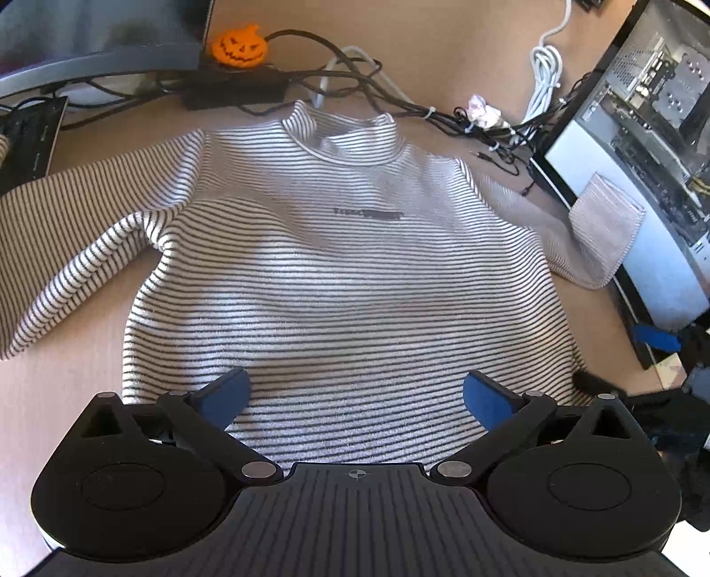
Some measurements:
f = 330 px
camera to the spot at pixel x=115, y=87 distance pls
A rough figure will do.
0.22 metres.
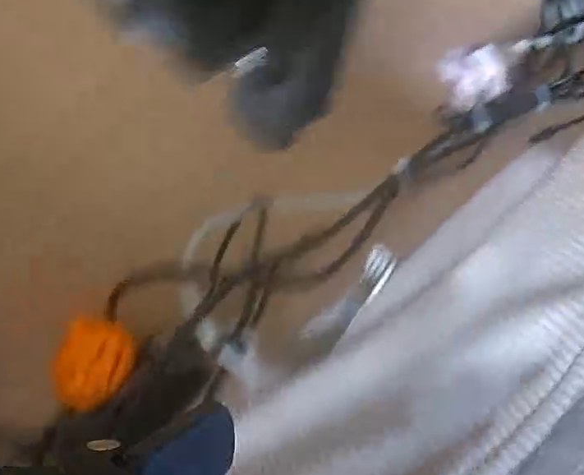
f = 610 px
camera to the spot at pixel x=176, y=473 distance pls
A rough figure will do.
0.11 metres.
